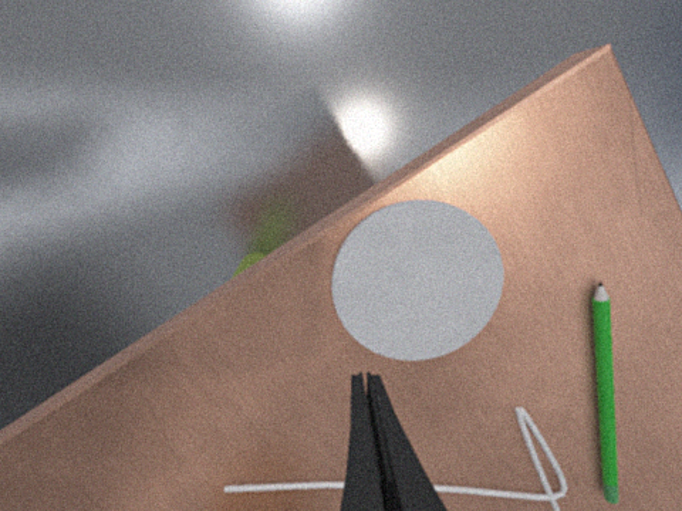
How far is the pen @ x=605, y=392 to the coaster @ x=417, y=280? 12.1 centimeters
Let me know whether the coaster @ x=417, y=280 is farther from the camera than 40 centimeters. no
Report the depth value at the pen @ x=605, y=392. 23.5 centimeters
